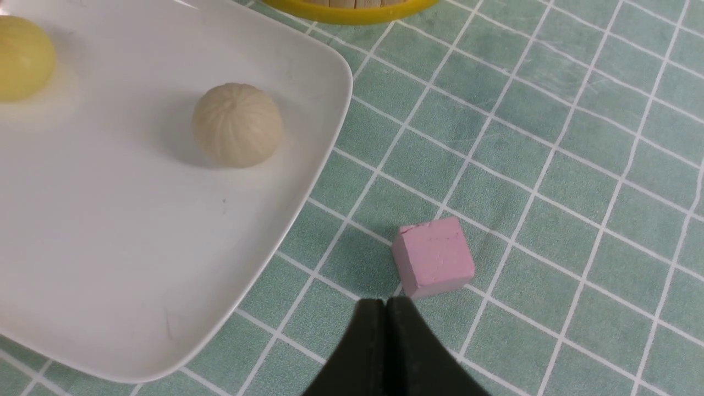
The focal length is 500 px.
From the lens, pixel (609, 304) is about 30.3 centimetres away.
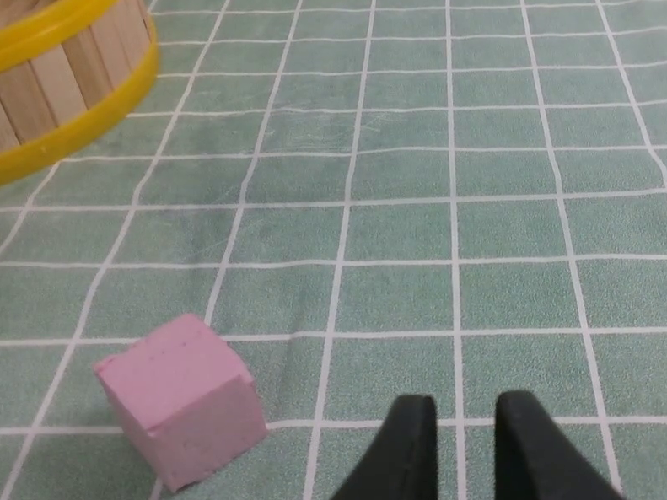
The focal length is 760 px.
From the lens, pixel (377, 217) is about 33.7 centimetres away.
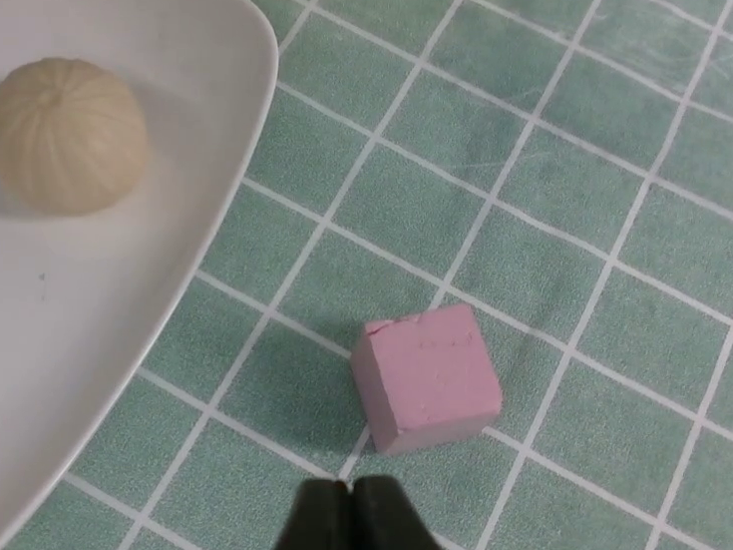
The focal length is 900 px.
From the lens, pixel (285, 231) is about 32.0 centimetres away.
